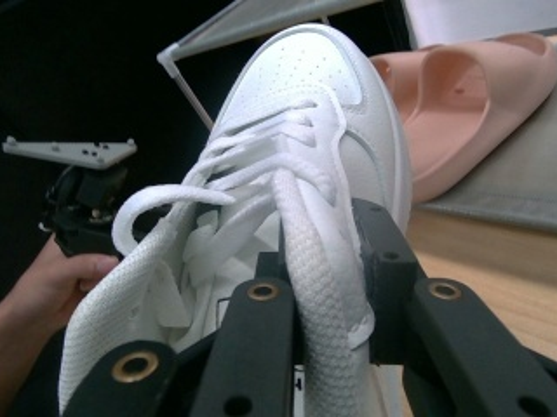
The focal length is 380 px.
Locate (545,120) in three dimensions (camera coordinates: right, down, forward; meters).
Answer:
(0.245, -0.081, 0.332)

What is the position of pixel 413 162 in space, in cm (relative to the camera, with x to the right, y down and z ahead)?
(12.0, -4.1, 33.0)

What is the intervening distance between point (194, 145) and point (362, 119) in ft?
4.23

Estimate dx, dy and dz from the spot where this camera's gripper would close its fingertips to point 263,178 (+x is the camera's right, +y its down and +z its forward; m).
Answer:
(-0.019, -0.016, 0.009)

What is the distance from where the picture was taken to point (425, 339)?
64mm

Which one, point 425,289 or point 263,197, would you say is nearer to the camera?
point 425,289

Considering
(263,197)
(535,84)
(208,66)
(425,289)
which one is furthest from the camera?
(208,66)

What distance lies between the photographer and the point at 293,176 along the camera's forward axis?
10.5cm

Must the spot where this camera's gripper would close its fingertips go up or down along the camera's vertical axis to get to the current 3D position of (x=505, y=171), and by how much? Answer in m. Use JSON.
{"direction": "up", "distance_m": 0.038}

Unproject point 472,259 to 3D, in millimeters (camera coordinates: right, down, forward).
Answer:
(144, 38, 273)

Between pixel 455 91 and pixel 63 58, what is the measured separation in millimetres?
1088

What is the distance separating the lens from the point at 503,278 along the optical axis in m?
0.25

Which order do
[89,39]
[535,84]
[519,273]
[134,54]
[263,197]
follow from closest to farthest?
1. [263,197]
2. [519,273]
3. [535,84]
4. [89,39]
5. [134,54]

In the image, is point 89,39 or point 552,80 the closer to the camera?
point 552,80

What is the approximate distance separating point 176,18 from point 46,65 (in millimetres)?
430

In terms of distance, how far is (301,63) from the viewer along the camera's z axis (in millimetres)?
177

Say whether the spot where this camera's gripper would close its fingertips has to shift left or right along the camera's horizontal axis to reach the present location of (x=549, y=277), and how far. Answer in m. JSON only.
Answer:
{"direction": "right", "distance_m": 0.162}

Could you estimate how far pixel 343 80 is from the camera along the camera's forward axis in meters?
0.17

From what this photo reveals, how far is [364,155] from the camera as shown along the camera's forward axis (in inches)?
5.68

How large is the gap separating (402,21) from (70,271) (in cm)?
165.7

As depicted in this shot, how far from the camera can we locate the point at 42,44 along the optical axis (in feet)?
3.42

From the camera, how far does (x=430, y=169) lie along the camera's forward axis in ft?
1.03

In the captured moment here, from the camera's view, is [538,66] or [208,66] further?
[208,66]

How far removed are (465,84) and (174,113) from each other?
3.583 ft

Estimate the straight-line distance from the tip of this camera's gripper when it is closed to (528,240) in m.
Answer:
0.22

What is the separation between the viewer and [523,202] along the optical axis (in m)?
0.28

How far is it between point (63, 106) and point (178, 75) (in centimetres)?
86.3
